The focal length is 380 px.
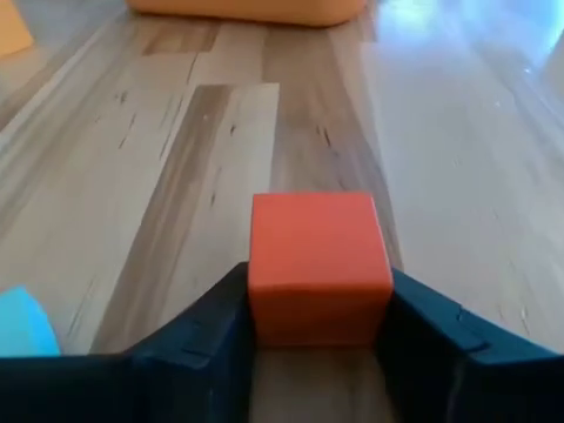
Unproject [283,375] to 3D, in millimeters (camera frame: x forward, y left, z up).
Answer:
(96, 0, -41)

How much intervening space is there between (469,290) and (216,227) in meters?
0.081

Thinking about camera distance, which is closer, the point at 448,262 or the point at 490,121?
the point at 448,262

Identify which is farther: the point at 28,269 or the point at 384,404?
the point at 28,269

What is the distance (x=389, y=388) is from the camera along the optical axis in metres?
0.091

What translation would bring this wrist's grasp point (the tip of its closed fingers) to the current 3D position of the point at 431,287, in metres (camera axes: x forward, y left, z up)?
(0.001, -0.033, -0.003)

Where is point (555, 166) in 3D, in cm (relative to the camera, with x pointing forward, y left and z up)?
(14.2, -10.2, 1.7)

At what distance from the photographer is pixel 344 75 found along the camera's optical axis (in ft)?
0.651

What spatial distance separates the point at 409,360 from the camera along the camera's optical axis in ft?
0.251

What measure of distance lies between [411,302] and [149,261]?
0.272 ft

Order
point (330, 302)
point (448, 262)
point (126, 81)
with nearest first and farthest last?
1. point (330, 302)
2. point (448, 262)
3. point (126, 81)

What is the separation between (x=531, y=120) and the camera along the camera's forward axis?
0.162m

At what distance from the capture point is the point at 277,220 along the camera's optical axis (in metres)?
0.094

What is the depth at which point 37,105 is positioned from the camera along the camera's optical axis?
0.647 ft

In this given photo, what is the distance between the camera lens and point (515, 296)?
0.350 feet

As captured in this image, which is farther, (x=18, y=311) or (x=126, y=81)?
(x=126, y=81)

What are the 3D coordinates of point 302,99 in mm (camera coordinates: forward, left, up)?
(185, -10, 54)

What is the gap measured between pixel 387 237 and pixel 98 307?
0.092m

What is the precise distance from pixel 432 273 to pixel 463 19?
0.653 ft

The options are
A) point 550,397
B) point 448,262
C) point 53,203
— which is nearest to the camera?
point 550,397

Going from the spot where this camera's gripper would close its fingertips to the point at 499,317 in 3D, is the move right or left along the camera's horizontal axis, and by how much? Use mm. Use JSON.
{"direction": "right", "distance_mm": 49}

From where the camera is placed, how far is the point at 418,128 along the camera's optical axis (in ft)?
0.536

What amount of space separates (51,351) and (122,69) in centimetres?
17.7

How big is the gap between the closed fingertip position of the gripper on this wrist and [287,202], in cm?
2.5

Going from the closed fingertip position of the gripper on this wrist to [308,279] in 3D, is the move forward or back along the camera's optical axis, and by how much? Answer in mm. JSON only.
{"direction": "back", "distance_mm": 27}

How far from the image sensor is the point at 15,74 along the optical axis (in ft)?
0.734

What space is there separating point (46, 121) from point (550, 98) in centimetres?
23.8
